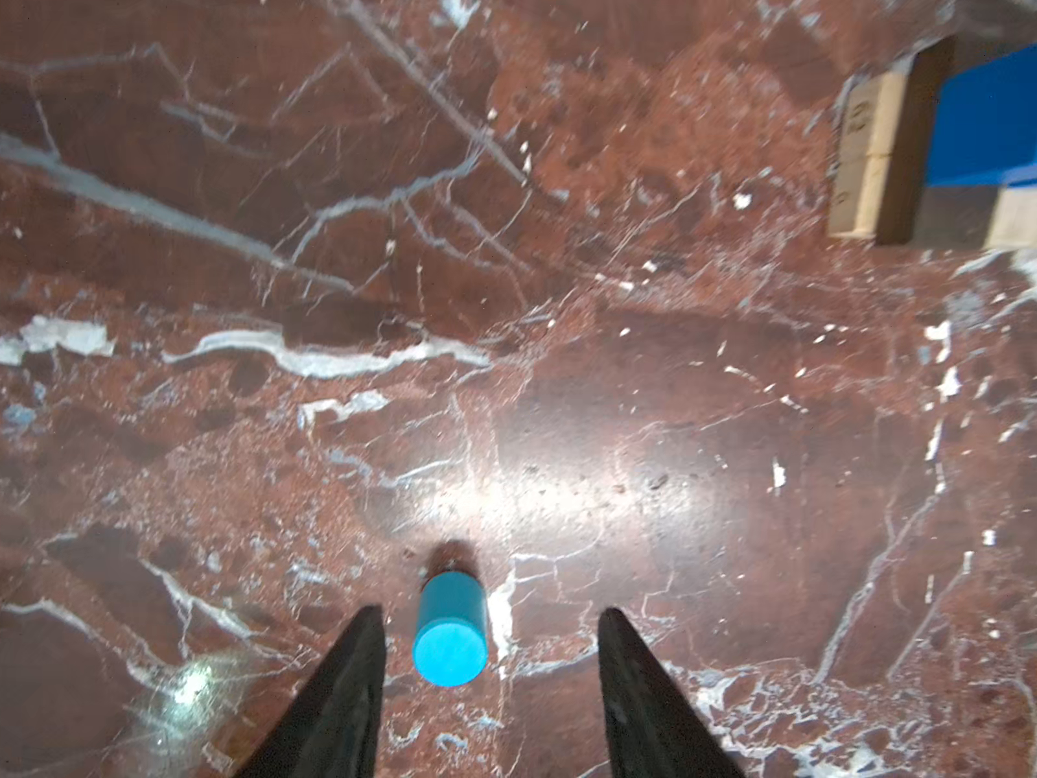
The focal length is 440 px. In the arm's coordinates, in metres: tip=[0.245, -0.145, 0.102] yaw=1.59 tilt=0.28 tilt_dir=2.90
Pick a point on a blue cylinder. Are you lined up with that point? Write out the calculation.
Blue cylinder: at (449, 646)
Going straight down, the gripper lands at: (475, 468)
Error right in the image ≈ -0.012 m
Error up in the image ≈ -0.059 m
Image right, in the arm's axes = (cos(yaw), sin(yaw)) = (cos(1.59), sin(1.59)) = (-0.019, 1.000)
Image up, in the arm's axes = (-sin(yaw), cos(yaw)) = (-1.000, -0.019)
Move = error right * image right + error up * image up = -0.012 * (-0.019, 1.000) + (-0.059) * (-1.000, -0.019) = (0.059, -0.011) m
New position = tip + move = (0.245, -0.145) + (0.059, -0.011) = (0.304, -0.156) m
Length of the move = sqrt(0.059^2 + (-0.011)^2) = 0.060 m
Lined up (within 0.02 m)? 0.060 >= 0.02, so no
